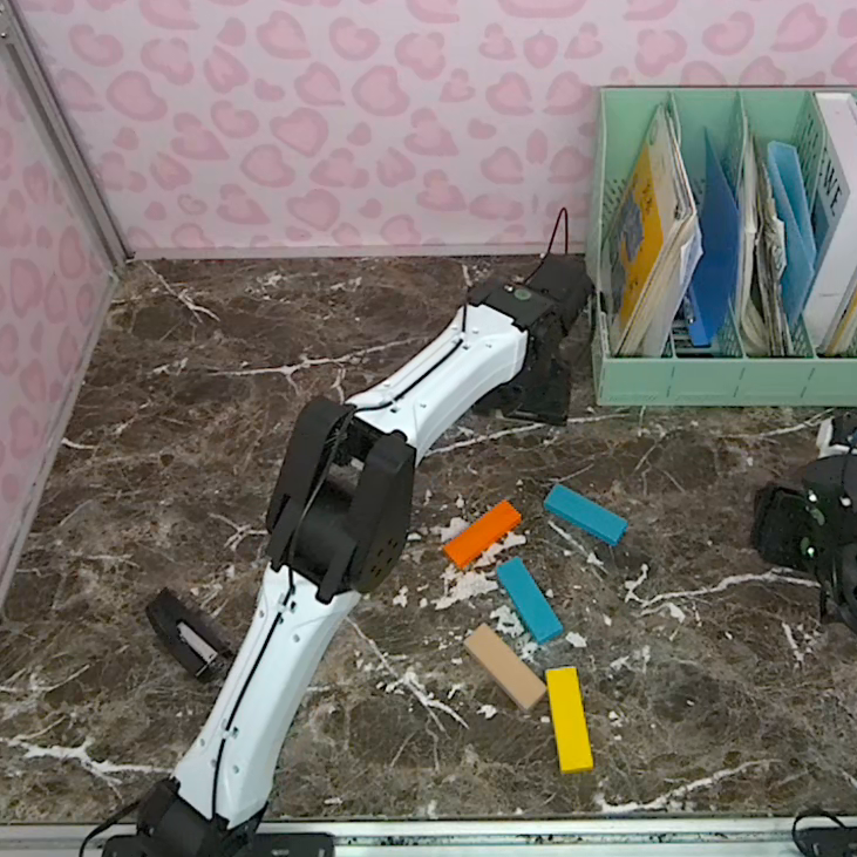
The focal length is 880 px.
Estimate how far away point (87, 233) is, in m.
1.200
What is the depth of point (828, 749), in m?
0.820
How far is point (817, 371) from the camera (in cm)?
101.3
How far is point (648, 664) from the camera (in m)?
0.873
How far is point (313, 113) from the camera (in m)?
1.105
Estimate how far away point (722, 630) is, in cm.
89.2
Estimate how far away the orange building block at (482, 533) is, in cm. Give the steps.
Physical span ≈ 9.2 cm
Opposite edges: (449, 559), (516, 507)
Span in the image = √((516 − 449)² + (559 − 507)²) = 85 px
Depth = focal length × physical span / span in the image = 880 × 9.2 / 85 = 95.2 cm
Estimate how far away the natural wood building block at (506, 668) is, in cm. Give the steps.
Physical span ≈ 9.4 cm
Opposite edges: (472, 633), (541, 702)
Span in the image = √((541 − 472)² + (702 − 633)²) = 98 px
Depth = focal length × physical span / span in the image = 880 × 9.4 / 98 = 84.4 cm
